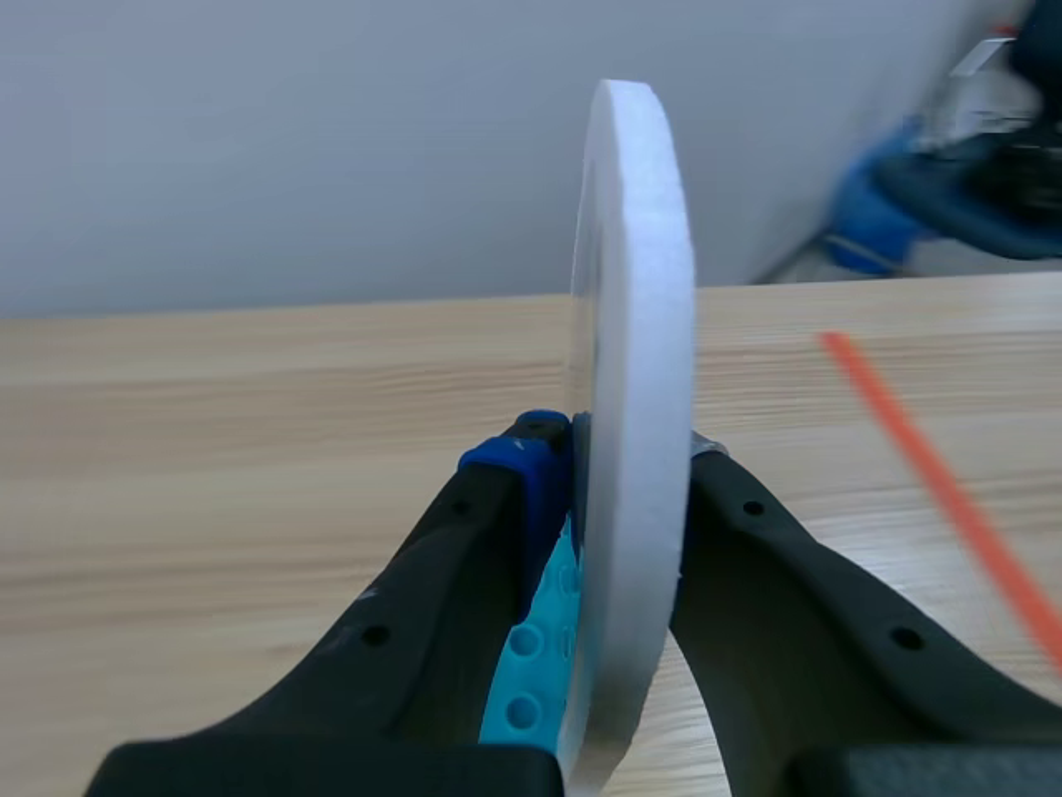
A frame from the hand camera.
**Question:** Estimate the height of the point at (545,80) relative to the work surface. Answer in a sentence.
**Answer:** Its height is 57 millimeters.

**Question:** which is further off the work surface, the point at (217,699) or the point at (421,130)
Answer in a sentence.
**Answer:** It's the point at (421,130).

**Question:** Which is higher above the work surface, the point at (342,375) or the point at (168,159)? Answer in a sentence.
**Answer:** It's the point at (168,159).

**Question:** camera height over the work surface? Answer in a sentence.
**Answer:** The camera is at 264 millimeters.

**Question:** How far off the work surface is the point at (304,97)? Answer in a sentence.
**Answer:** Its height is 62 millimeters.

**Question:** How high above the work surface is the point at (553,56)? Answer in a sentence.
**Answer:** It's 79 millimeters up.

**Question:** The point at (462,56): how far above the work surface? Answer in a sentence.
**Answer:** Its height is 85 millimeters.

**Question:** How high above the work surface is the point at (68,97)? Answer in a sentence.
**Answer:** It's 79 millimeters up.

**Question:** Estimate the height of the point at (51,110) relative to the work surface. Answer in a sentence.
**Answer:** Its height is 72 millimeters.

